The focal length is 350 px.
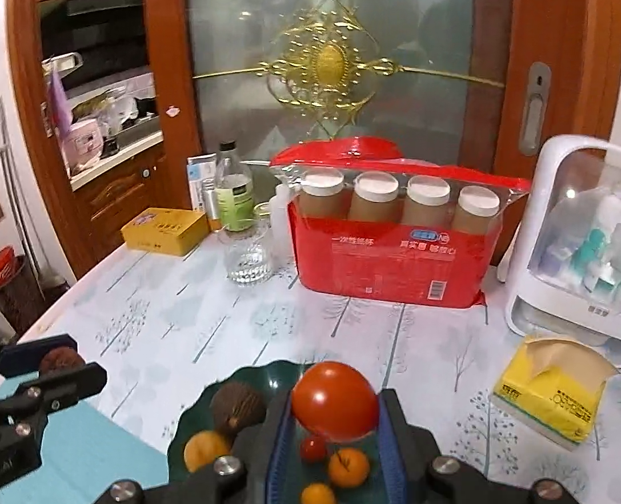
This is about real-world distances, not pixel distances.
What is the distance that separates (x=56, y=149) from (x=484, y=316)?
1.433 m

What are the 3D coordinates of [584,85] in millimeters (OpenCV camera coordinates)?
(405, -282, 368)

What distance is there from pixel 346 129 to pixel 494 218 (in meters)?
0.325

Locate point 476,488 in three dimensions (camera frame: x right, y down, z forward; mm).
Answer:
(37, 52, 58)

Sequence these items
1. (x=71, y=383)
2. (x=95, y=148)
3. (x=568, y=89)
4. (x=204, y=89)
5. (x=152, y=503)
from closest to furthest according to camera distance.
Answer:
(x=152, y=503) → (x=71, y=383) → (x=568, y=89) → (x=204, y=89) → (x=95, y=148)

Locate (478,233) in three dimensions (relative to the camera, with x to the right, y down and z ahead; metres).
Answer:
(0.211, -0.030, 0.407)

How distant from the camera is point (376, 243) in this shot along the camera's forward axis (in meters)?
0.450

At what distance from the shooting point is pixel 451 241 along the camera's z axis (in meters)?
0.419

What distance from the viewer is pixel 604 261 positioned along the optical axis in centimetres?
34.1

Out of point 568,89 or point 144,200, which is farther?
point 144,200

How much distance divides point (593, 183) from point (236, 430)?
0.537m

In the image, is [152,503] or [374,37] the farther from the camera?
[374,37]

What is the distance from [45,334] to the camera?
497 millimetres

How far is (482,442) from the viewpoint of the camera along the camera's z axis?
311mm

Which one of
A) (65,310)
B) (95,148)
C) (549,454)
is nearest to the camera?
(549,454)

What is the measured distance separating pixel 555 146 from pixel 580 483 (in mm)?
404

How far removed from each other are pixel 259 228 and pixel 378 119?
290 millimetres

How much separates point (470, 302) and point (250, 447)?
486mm

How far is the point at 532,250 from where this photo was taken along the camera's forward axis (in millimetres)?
373

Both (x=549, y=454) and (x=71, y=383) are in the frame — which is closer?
(x=71, y=383)

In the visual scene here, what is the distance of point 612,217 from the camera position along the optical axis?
0.351 meters

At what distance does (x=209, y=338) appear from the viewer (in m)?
0.475

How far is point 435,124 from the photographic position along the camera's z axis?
560 millimetres
